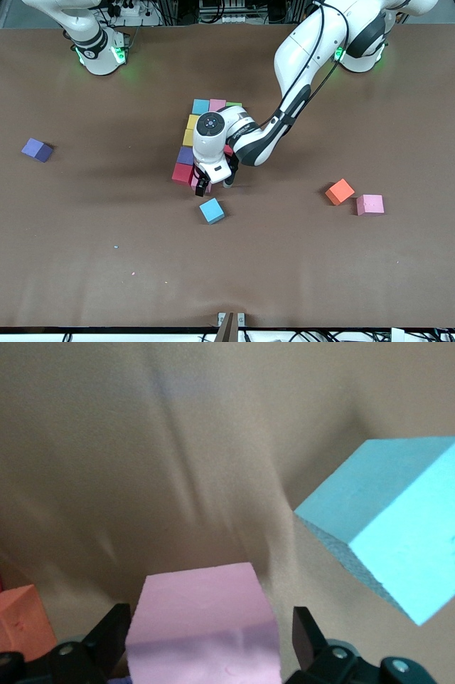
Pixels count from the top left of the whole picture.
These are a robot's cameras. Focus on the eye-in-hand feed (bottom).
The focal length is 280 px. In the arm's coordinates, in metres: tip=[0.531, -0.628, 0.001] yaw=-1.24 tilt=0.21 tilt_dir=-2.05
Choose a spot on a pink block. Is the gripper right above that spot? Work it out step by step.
Pink block: pixel (201, 620)
Spot straight below the gripper: (211, 611)
Error right in the picture ~ -0.006 m
Error up in the picture ~ 0.028 m, after correcting for the viewing angle (in raw pixels, the point is below the landing spot)
Picture right, in the arm's axes = (cos(yaw), sin(yaw)) = (cos(-1.24), sin(-1.24)) = (0.325, -0.946)
Picture up, in the arm's axes = (-sin(yaw), cos(yaw)) = (0.946, 0.325)
Move = error right * picture right + error up * picture up = -0.006 * (0.325, -0.946) + 0.028 * (0.946, 0.325) = (0.025, 0.015) m
New position = tip + move = (0.531, -0.628) + (0.025, 0.015) = (0.556, -0.613) m
Distance to move = sqrt(0.025**2 + 0.015**2) = 0.029 m
Lined up (within 0.02 m)? 0.029 >= 0.02, so no
